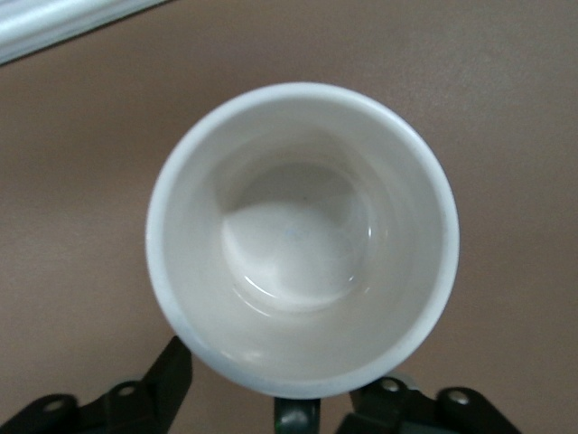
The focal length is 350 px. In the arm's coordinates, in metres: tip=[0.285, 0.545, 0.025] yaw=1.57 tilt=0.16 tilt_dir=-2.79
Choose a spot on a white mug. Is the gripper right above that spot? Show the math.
White mug: pixel (303, 232)
Where the gripper would land: (273, 330)
Error right in the image ≈ 0.017 m
Error up in the image ≈ 0.052 m
Image right, in the arm's axes = (cos(yaw), sin(yaw)) = (cos(1.57), sin(1.57)) = (0.001, 1.000)
Image up, in the arm's axes = (-sin(yaw), cos(yaw)) = (-1.000, 0.001)
Move = error right × image right + error up × image up = 0.017 × (0.001, 1.000) + 0.052 × (-1.000, 0.001) = (-0.052, 0.017) m
Target = tip + move = (0.285, 0.545) + (-0.052, 0.017) = (0.233, 0.562) m
Distance to move = √((-0.052)² + 0.017²) = 0.055 m
Lined up (within 0.02 m)? 0.055 ≥ 0.02, so no
